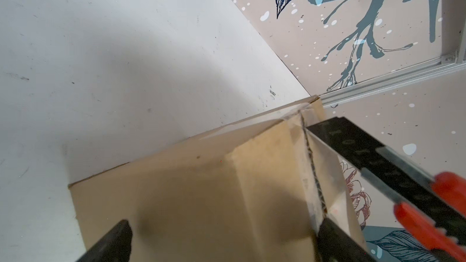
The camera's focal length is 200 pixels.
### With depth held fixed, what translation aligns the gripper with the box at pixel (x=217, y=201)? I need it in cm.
Left 0.1 centimeters, up 3.6 centimeters.

